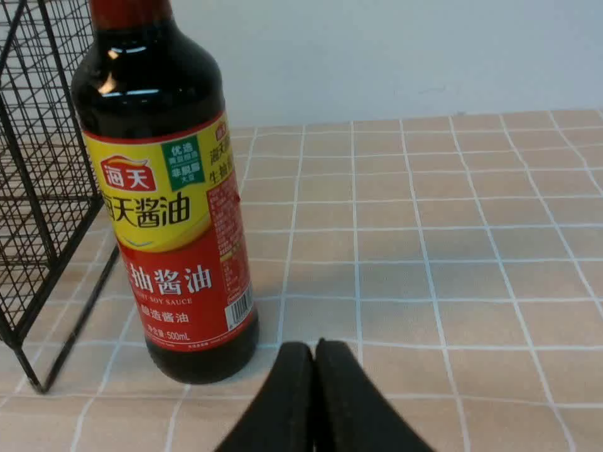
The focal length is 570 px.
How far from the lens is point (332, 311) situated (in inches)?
14.73

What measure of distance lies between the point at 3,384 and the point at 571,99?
564 mm

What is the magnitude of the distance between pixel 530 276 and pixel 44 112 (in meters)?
0.491

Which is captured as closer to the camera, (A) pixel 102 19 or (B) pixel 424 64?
(A) pixel 102 19

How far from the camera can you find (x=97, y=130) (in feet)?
0.742

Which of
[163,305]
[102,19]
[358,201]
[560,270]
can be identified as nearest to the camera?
[102,19]

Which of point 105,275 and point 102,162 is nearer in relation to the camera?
point 102,162

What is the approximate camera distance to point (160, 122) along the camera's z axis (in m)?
0.223

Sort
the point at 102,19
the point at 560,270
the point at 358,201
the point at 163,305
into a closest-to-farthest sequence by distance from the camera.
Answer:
1. the point at 102,19
2. the point at 163,305
3. the point at 560,270
4. the point at 358,201

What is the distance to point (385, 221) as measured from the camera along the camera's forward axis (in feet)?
1.493

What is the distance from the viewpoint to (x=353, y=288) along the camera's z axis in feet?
1.286

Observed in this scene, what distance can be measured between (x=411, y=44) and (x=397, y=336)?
0.324 m

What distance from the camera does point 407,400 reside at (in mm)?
312

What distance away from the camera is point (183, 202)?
0.246 meters

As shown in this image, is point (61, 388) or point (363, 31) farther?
point (363, 31)

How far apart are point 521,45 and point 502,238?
0.234m

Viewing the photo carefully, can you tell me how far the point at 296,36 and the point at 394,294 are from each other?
0.294 meters

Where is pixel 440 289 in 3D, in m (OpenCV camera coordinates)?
(0.093, 0.043, 0.385)

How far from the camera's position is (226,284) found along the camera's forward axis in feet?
0.945

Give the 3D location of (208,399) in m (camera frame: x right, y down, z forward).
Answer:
(-0.053, 0.099, 0.322)

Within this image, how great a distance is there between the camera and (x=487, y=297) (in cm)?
37.6

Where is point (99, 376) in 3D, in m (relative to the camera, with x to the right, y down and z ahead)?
(-0.121, 0.091, 0.341)

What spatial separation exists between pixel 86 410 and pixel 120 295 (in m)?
0.098
